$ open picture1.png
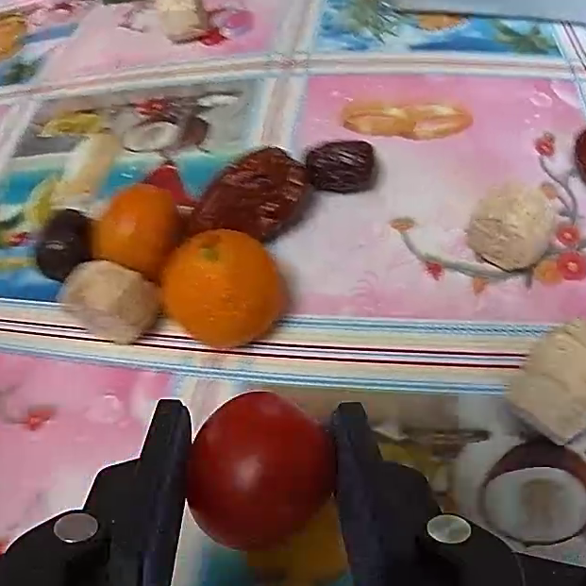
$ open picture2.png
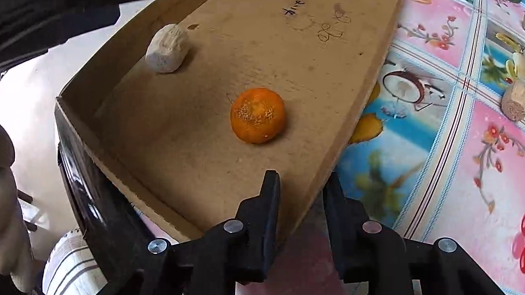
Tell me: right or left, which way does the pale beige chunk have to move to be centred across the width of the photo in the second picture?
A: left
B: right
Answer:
B
